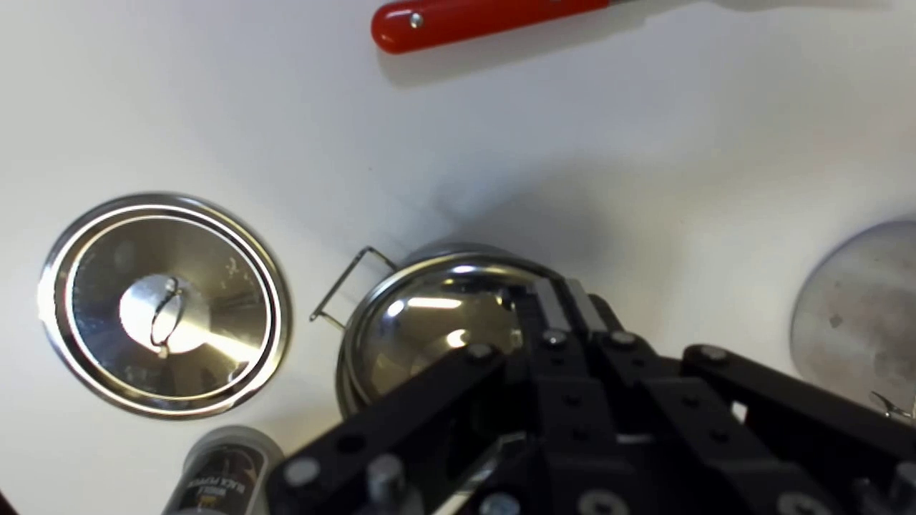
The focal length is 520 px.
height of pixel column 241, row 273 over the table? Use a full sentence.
Pixel column 241, row 273 is 0.0 cm above the table.
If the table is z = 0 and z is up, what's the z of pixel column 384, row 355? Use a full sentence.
Measured up from the table, pixel column 384, row 355 is at 3.3 cm.
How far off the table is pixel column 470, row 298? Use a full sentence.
Relative to the table, the height of pixel column 470, row 298 is 3.2 cm.
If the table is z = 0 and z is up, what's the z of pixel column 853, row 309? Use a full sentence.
Pixel column 853, row 309 is 2.9 cm above the table.
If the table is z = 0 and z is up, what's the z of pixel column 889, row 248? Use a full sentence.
Relative to the table, the height of pixel column 889, row 248 is 1.8 cm.
